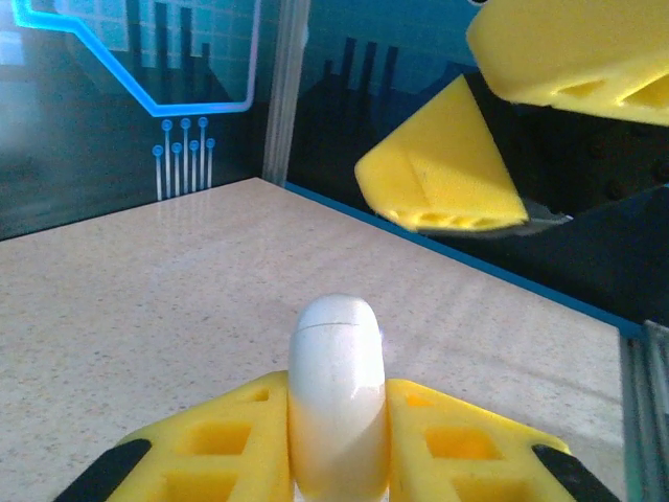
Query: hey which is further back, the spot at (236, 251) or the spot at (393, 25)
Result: spot at (393, 25)
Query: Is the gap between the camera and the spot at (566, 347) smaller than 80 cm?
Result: yes
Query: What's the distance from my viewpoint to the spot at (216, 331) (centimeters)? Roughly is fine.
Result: 43
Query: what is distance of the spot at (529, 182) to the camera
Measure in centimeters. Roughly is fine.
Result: 14
